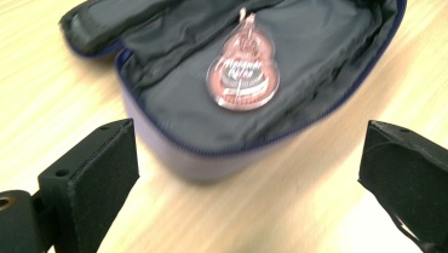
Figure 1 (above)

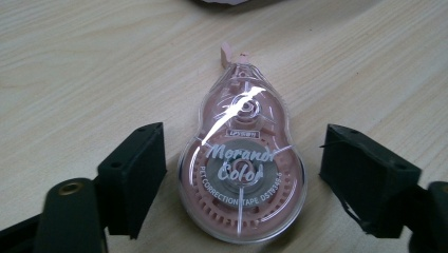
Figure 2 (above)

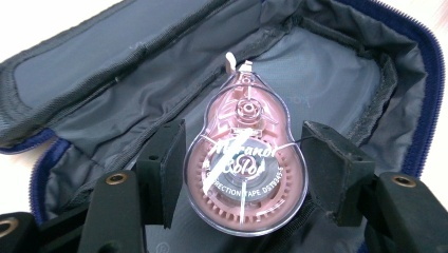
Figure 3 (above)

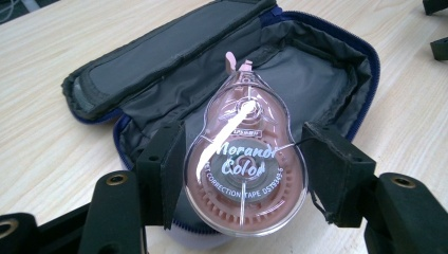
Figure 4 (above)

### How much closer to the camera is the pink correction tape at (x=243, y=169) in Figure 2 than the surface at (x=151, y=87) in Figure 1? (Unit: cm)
11.7 centimeters

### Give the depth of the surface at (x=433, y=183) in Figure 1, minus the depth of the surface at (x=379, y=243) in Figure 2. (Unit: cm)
-2.1 centimeters

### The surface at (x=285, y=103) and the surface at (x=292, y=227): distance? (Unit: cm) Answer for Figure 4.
10.5 centimeters

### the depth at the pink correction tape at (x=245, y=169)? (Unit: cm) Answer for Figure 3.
7.5 centimeters

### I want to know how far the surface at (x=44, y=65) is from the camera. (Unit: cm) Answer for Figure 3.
15.0 centimeters

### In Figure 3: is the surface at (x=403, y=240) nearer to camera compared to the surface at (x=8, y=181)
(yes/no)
yes

